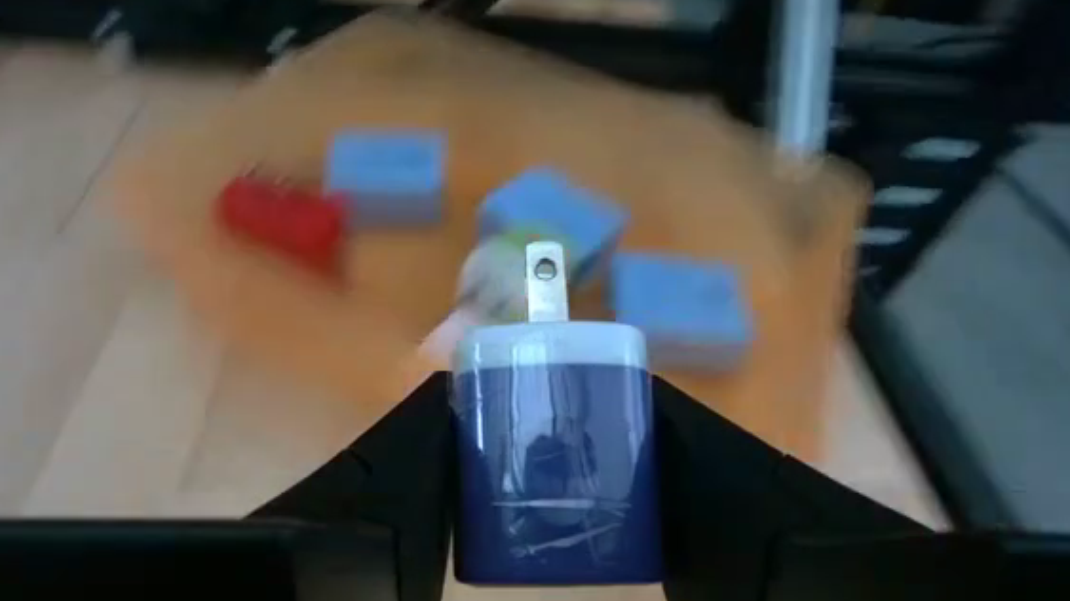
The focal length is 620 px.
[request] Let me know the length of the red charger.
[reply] 4.8 cm
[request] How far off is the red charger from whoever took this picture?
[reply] 22.9 cm
